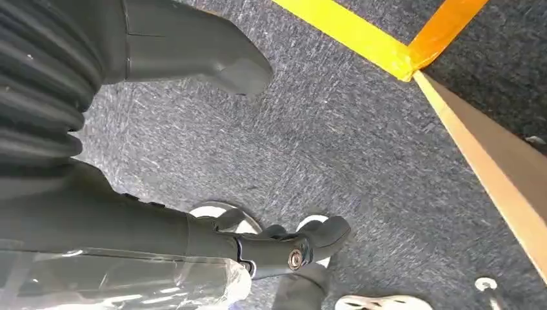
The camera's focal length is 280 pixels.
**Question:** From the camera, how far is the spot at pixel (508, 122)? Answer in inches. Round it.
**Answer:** 21 inches

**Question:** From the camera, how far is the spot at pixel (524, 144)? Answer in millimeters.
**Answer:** 487 millimeters

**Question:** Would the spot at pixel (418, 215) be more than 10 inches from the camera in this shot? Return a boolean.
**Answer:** True

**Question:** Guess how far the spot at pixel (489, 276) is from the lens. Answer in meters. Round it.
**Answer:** 0.69 meters

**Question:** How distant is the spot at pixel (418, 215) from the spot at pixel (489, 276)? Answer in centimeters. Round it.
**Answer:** 24 centimeters

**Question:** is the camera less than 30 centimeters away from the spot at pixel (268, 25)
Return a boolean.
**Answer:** False

